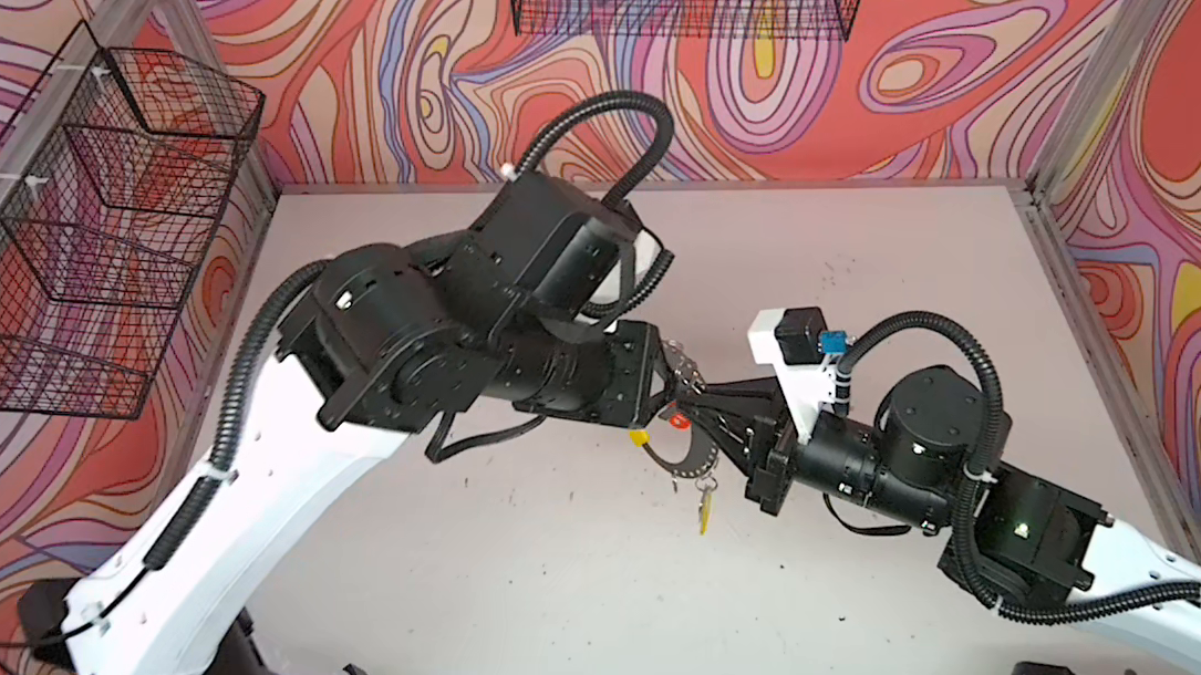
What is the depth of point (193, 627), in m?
0.392
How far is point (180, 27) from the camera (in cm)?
103.4
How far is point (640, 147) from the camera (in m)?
1.238
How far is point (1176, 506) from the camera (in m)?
0.965
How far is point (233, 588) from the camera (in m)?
0.397
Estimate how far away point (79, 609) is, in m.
0.388
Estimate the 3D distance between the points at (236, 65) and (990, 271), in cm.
108.3
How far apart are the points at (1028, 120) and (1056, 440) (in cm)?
49.5
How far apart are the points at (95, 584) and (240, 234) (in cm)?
90.7
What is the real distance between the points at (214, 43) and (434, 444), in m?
0.851
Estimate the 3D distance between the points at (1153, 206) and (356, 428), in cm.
103.6
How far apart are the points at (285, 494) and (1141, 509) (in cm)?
94.5
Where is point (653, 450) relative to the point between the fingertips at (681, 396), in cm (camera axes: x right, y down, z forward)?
-2.0, 5.4, 5.0
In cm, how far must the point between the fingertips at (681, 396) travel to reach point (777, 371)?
10.9
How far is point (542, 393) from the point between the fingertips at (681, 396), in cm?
19.5
